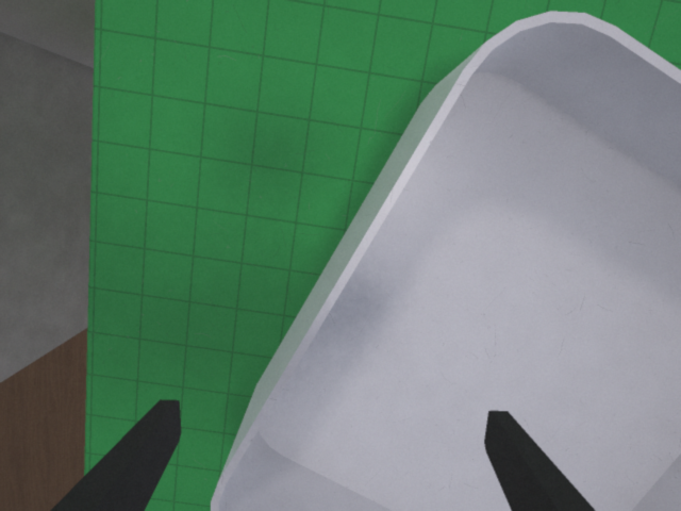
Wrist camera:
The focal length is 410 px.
Question: I want to know how far the bin located at column 494, row 295 is from the camera. (in inches) Answer in JSON.
Answer: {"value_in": 9.7}

Question: 17 inches — is the spot at pixel column 158, row 80 closer than that to the camera? Answer in JSON.
Answer: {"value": true}

Question: Let me know the depth of the spot at pixel column 367, row 434. (in inches) Answer in JSON.
Answer: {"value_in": 10.6}

Question: Which is nearer to the camera, would you say: the spot at pixel column 587, row 160 or the spot at pixel column 2, row 52? Answer in JSON.
Answer: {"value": "spot at pixel column 587, row 160"}

